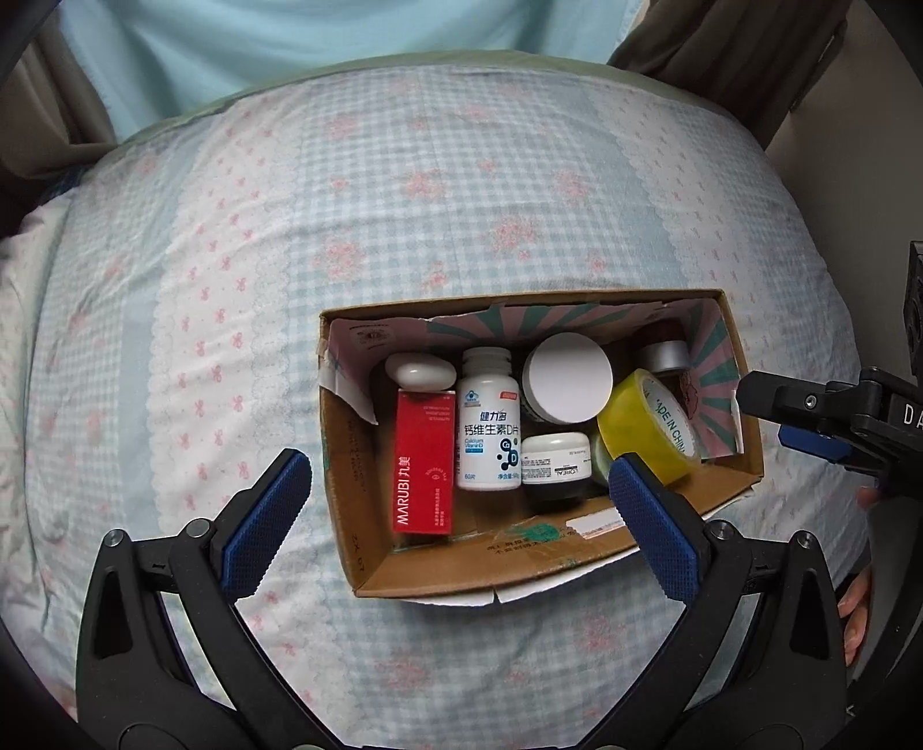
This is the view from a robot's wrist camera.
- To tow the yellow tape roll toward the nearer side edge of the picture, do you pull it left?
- No.
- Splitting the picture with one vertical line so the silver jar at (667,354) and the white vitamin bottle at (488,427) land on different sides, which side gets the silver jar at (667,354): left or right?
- Right.
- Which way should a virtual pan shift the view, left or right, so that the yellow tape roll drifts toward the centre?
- Right.
